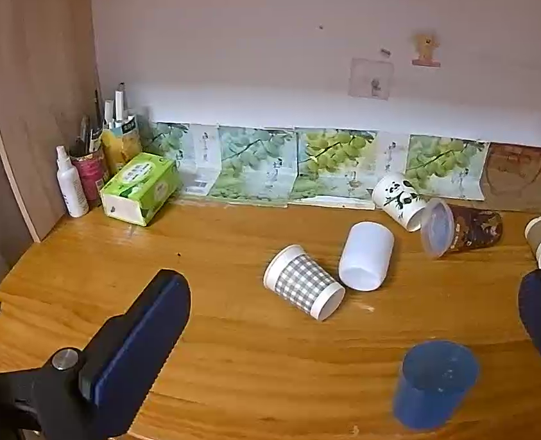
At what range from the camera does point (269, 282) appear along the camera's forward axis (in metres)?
0.496

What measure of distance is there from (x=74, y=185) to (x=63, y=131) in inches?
4.09

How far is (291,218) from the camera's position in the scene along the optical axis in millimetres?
661

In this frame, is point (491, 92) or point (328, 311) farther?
point (491, 92)

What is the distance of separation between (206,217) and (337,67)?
338 millimetres

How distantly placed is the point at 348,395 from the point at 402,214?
0.307 m

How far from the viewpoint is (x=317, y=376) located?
1.394 feet

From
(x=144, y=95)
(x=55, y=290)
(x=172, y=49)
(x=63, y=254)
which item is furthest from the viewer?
(x=144, y=95)

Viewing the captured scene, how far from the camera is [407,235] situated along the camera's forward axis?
60.8 cm

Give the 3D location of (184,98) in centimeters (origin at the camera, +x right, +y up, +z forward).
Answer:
(-17.1, 22.5, 72.1)

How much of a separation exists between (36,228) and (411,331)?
619mm

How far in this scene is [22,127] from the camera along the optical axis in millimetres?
547

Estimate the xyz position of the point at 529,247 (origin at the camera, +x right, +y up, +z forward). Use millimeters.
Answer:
(421, -60, 551)

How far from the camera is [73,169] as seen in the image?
0.643 meters

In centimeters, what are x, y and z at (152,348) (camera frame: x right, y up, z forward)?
(-3.2, -3.4, 9.7)

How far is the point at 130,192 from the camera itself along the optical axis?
631 millimetres

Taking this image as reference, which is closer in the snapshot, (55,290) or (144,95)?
(55,290)

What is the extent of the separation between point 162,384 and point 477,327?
15.40 inches

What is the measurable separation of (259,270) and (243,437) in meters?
0.252

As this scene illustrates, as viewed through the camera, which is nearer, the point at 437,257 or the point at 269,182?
the point at 437,257

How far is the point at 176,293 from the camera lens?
10.9 centimetres

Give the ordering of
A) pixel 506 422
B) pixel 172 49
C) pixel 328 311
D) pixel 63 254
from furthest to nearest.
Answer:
1. pixel 172 49
2. pixel 63 254
3. pixel 328 311
4. pixel 506 422

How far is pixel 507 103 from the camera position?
0.589 meters
